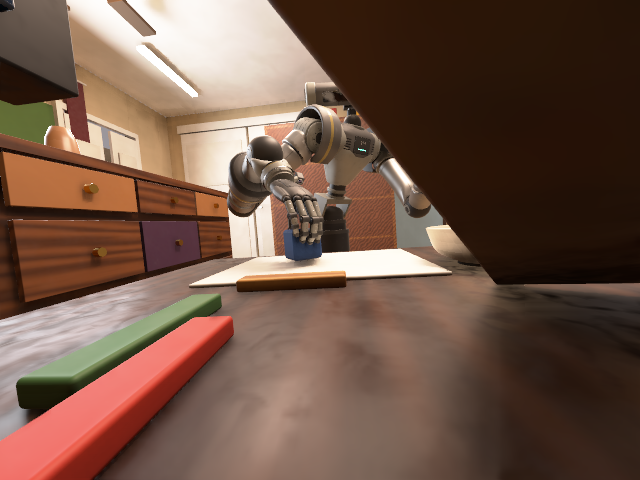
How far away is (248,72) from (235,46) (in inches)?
16.69

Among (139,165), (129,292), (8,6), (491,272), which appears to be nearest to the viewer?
(8,6)

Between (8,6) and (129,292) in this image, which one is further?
(129,292)

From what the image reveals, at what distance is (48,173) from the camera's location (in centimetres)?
77.5

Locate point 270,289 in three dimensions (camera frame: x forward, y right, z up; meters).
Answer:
(0.280, -0.057, -0.057)

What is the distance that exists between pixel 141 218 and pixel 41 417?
1.328m

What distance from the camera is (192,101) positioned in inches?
135.33

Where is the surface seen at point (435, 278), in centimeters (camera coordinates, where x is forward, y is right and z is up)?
(28.6, 13.7, -4.6)

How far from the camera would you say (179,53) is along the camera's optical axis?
2.509 m

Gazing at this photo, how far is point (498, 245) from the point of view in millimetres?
129

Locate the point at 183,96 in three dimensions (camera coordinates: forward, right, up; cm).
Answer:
(329.7, -186.5, 196.0)

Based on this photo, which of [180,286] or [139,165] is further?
[139,165]

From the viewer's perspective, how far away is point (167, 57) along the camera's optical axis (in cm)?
255.4

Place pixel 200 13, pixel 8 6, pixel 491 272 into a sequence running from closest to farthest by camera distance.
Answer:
pixel 8 6 < pixel 491 272 < pixel 200 13

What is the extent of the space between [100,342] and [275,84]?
3721 mm

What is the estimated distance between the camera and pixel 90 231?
89.2cm

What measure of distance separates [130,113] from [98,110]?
46.9 cm

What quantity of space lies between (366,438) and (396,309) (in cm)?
12.4

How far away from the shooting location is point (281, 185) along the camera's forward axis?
16.99 inches

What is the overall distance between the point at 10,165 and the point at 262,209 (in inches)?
119.73

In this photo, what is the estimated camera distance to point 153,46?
7.849 feet

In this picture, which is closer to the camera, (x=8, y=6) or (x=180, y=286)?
(x=8, y=6)

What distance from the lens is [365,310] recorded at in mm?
199
